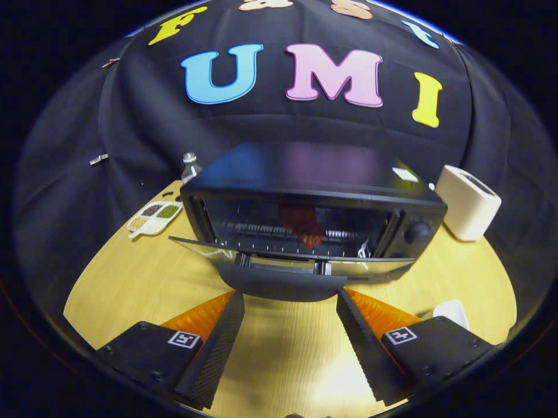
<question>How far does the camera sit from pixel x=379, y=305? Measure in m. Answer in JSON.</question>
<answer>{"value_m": 0.099}</answer>
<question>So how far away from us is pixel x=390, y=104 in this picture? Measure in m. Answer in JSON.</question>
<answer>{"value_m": 0.516}</answer>
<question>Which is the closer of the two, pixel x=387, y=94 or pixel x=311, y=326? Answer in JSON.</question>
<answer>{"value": "pixel x=311, y=326"}</answer>
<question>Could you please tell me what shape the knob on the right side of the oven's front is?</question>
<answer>The knob is round.</answer>
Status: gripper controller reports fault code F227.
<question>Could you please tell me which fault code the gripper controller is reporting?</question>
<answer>The gripper controller is reporting fault code F227.</answer>
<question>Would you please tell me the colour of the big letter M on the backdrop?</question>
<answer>The letter M is pink.</answer>
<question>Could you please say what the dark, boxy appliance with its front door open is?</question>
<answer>A toaster oven</answer>
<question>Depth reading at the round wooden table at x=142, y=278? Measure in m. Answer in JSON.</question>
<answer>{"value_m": 0.300}</answer>
